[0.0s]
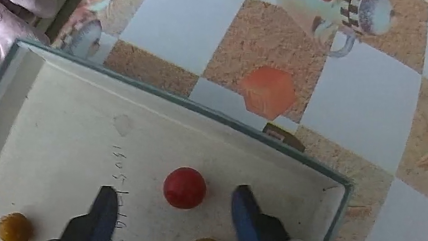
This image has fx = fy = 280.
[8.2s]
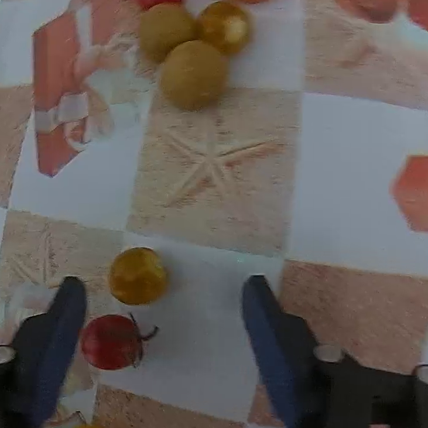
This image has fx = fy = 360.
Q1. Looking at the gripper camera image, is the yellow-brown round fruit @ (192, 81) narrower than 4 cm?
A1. yes

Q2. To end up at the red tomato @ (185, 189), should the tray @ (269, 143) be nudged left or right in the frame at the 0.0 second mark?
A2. left

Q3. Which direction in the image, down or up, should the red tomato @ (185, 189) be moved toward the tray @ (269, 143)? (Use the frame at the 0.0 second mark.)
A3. up

